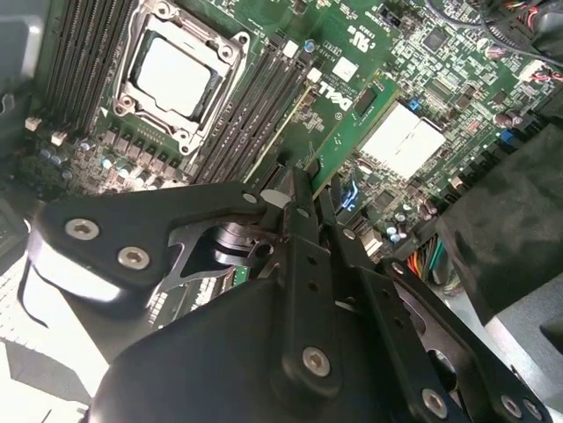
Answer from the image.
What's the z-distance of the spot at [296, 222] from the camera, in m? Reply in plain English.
Seen from the camera, the spot at [296, 222] lies at a depth of 0.119 meters.

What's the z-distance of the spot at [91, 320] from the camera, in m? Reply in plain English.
Seen from the camera, the spot at [91, 320] lies at a depth of 0.069 meters.

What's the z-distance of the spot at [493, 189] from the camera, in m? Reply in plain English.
Seen from the camera, the spot at [493, 189] lies at a depth of 0.222 meters.

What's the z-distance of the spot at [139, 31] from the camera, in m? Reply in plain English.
Seen from the camera, the spot at [139, 31] lies at a depth of 0.229 meters.

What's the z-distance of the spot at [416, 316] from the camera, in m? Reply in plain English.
Seen from the camera, the spot at [416, 316] lies at a depth of 0.111 meters.

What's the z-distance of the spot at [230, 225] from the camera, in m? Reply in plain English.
Seen from the camera, the spot at [230, 225] lies at a depth of 0.113 meters.

